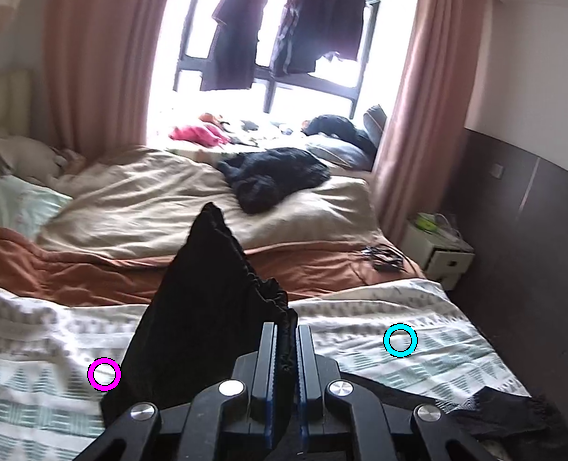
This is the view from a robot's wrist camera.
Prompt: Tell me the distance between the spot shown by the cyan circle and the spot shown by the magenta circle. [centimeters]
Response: Estimated: 70.2 centimetres.

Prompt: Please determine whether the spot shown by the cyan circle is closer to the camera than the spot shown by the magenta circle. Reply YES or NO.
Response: NO.

